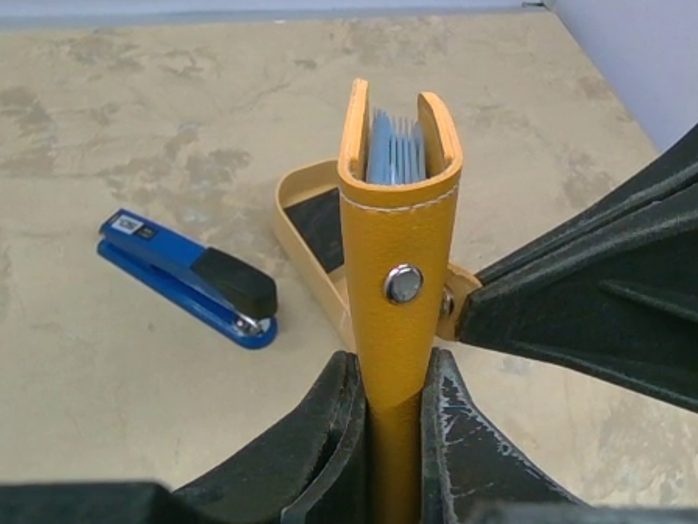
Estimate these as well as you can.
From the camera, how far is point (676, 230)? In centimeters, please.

Along the camera's viewing axis, point (676, 230) is 14.3 cm out.

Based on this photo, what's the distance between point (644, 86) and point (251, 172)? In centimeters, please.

The distance of point (644, 86) from point (251, 172) is about 53.6 cm.

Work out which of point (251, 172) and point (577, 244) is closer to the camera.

Comparing point (251, 172) with point (577, 244), the nearer to the camera is point (577, 244).

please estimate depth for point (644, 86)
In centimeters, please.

The depth of point (644, 86) is 83.1 cm.

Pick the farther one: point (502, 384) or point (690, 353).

In this photo, of point (502, 384) and point (690, 353), the more distant one is point (502, 384).

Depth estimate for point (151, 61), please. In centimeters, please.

From the viewpoint of this photo, point (151, 61) is 67.3 cm away.

